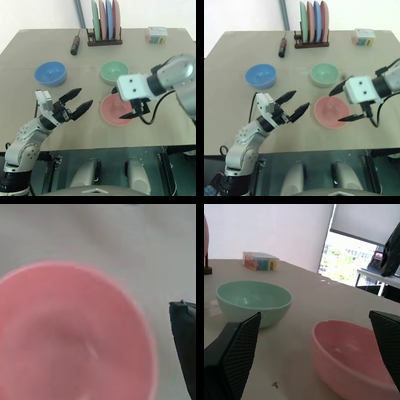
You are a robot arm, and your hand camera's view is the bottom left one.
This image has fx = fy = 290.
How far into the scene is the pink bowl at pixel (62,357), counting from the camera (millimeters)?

Roughly 247 millimeters

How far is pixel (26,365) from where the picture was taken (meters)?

Roughly 0.23 meters

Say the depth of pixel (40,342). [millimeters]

Roughly 241 millimeters

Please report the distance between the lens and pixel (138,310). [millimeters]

Roughly 228 millimeters

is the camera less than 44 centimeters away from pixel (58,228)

Yep

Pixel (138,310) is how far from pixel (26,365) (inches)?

Roughly 4 inches

